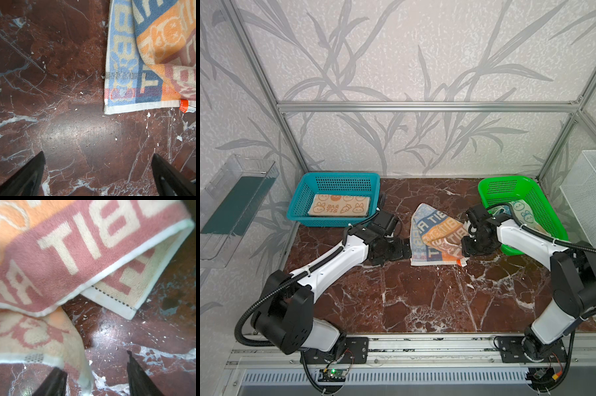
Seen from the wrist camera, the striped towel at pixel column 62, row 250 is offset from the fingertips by 3.2 cm to the left.
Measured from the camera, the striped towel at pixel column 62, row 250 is 11.0 cm away.
